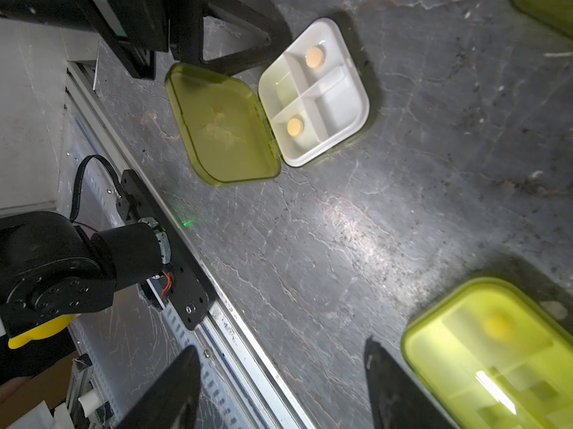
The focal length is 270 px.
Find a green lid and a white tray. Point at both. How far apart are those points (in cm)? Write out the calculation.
Green lid: pixel (222, 125), depth ≈ 17.1 cm
White tray: pixel (314, 91), depth ≈ 16.6 cm
Offset in the image plane ≈ 6.2 cm
Depth offset = 17.1 - 16.6 = 0.5 cm
Straight-line distance = √(offset in the image plane² + depth offset²) = √(6.2² + 0.5²) = 6.2 cm
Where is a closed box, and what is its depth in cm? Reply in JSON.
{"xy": [517, 363], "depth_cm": 12.7}
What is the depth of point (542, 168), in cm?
12.4
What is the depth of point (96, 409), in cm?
57.2
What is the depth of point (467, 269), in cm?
14.8
